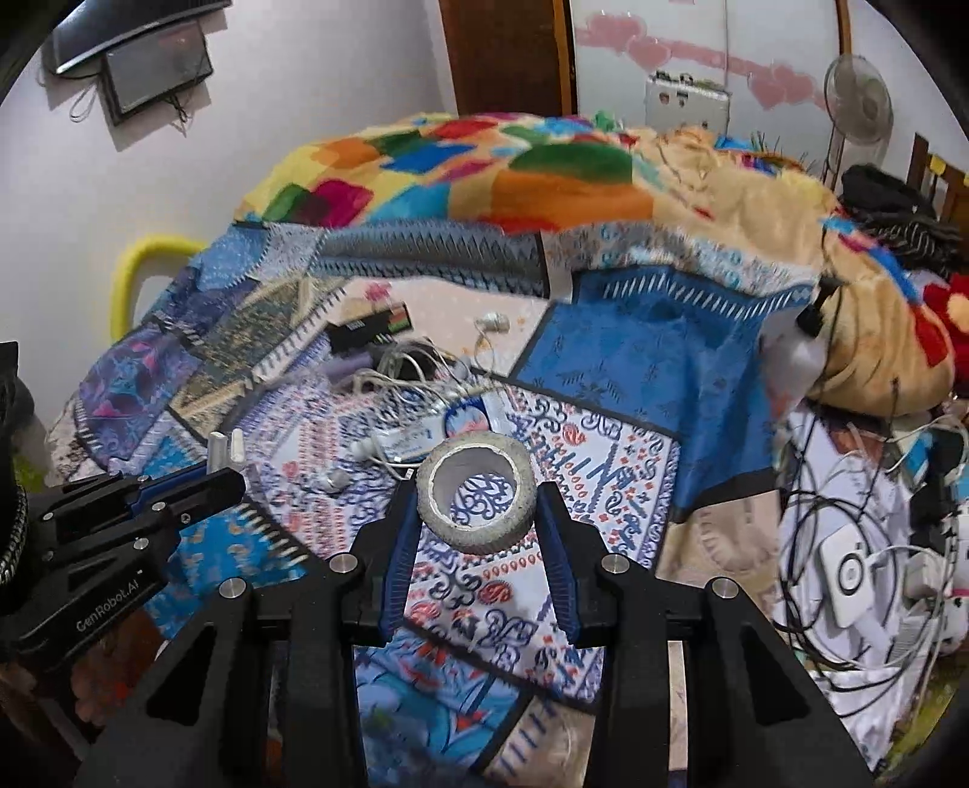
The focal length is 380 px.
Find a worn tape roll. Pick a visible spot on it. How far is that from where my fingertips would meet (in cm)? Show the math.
Where the fingertips would meet: pixel (476, 504), depth ≈ 12.9 cm
Worn tape roll: pixel (466, 455), depth ≈ 11.9 cm
Forward = object depth - fingertip depth = 11.9 - 12.9 = -1.0 cm
Right of the fingertips ≈ -0.3 cm
Down from the fingertips ≈ -1.9 cm
Distance = √(forward² + right² + down²) = √((-1.0)² + (-0.3)² + (-1.9)²) = 2.2 cm
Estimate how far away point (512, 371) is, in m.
0.270
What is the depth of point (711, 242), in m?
0.293
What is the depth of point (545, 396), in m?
0.252
